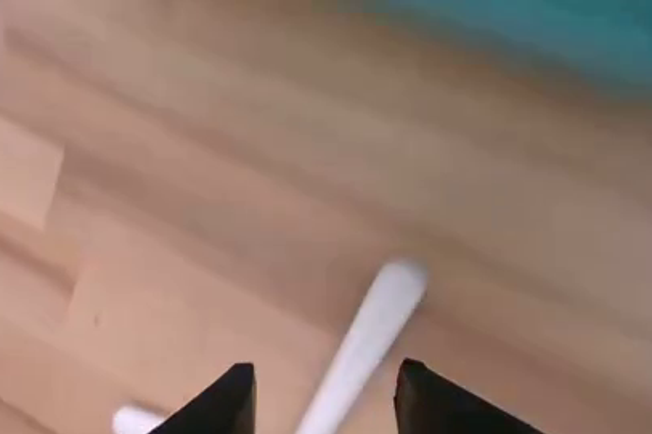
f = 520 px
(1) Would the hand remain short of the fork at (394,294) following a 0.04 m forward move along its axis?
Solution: yes
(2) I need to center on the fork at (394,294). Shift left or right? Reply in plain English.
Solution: From what I can see, right.
